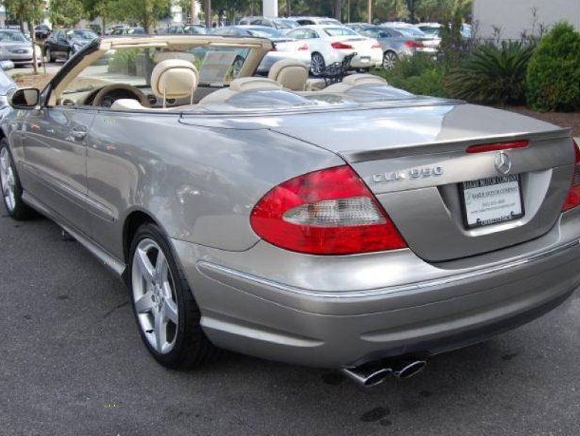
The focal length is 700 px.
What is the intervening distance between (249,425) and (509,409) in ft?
3.73

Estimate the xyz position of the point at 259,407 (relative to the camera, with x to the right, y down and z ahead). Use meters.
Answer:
(-0.13, 0.84, 3.10)

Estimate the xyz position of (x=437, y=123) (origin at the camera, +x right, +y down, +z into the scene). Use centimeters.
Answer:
(65, -42, 311)

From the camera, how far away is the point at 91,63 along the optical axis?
4441 mm

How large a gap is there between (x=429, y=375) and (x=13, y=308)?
247 cm

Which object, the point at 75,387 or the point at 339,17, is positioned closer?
the point at 75,387

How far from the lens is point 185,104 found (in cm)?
505

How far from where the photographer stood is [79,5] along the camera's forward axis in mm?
27121

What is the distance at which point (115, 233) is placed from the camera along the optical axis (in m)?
3.76

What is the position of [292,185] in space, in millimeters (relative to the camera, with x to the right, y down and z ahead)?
(11, -122, 2652)

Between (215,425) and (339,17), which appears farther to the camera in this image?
(339,17)

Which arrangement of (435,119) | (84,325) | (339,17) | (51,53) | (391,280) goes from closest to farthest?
(391,280), (435,119), (84,325), (51,53), (339,17)

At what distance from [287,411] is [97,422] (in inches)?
31.8

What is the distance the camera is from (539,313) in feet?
10.2

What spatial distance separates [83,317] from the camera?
4077 mm

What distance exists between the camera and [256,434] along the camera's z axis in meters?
2.90

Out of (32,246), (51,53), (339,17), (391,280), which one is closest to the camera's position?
(391,280)

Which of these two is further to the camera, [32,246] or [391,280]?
[32,246]

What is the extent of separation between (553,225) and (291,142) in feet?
4.18

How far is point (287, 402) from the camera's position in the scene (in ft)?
10.3

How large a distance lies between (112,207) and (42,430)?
1.24 m

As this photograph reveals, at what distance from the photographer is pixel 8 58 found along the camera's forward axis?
2865cm

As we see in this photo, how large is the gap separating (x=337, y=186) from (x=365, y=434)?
3.47 feet
